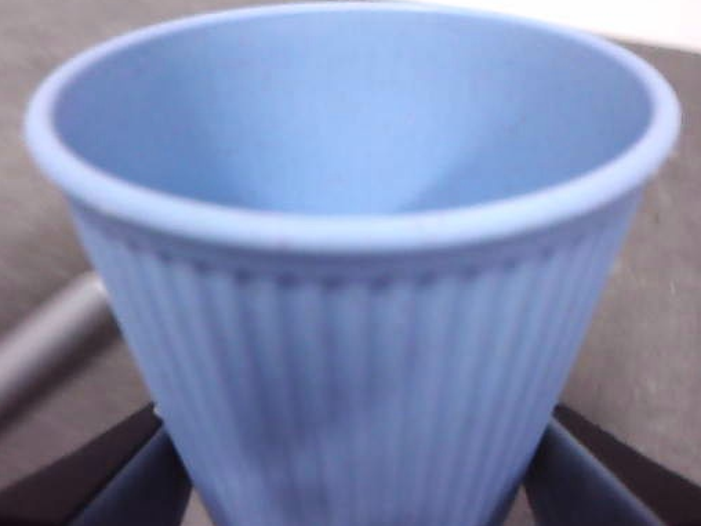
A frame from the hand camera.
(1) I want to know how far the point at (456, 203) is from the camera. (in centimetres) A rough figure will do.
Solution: about 12 centimetres
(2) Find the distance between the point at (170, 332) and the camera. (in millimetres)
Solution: about 66 millimetres
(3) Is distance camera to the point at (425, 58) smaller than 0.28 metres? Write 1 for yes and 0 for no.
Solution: 1
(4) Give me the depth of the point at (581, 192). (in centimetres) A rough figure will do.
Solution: about 6 centimetres
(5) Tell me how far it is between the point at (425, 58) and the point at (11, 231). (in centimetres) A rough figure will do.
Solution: about 30 centimetres
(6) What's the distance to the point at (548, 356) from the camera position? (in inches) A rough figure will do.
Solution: about 3 inches
